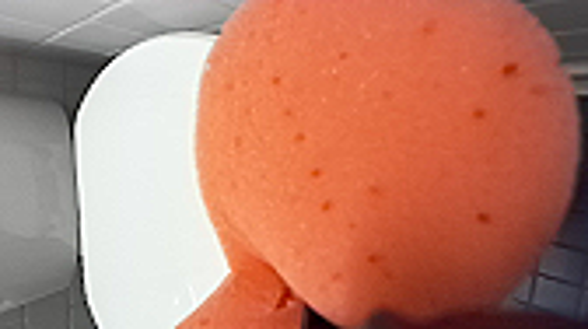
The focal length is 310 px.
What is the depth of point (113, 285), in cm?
39.1
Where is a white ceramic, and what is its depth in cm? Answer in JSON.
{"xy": [36, 197], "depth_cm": 46.4}
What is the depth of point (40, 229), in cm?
47.4
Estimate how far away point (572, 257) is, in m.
0.419
